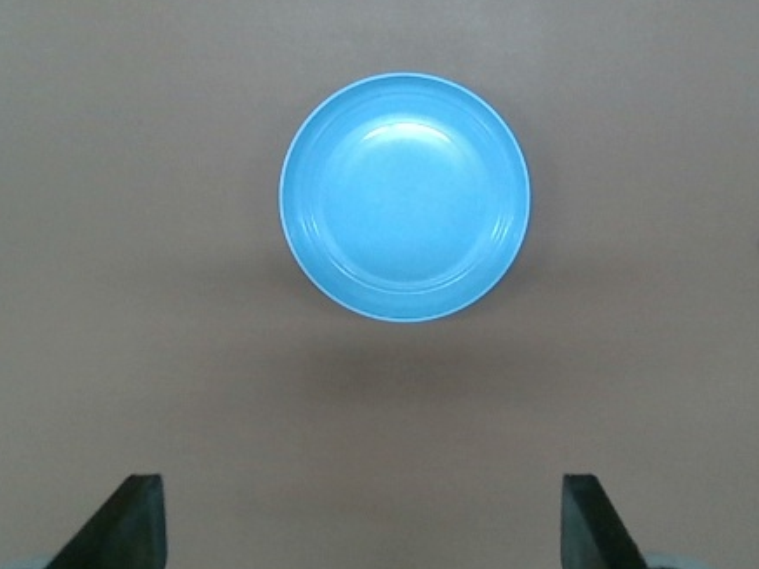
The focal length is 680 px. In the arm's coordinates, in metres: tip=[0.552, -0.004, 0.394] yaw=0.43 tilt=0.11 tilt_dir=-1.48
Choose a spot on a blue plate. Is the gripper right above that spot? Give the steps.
Blue plate: pixel (404, 199)
Where the gripper would land: (412, 218)
Gap right in the picture ~ -0.006 m
Gap up in the picture ~ 0.016 m
Picture right, in the arm's axes = (cos(yaw), sin(yaw)) = (cos(0.43), sin(0.43)) = (0.909, 0.417)
Picture up, in the arm's axes = (-sin(yaw), cos(yaw)) = (-0.417, 0.909)
Move = gap right * picture right + gap up * picture up = -0.006 * (0.909, 0.417) + 0.016 * (-0.417, 0.909) = (-0.012, 0.012) m
Target = tip + move = (0.552, -0.004) + (-0.012, 0.012) = (0.540, 0.008) m
Length of the move = sqrt((-0.012)**2 + 0.012**2) = 0.017 m
Lined up (within 0.02 m)? 0.017 < 0.02, so yes
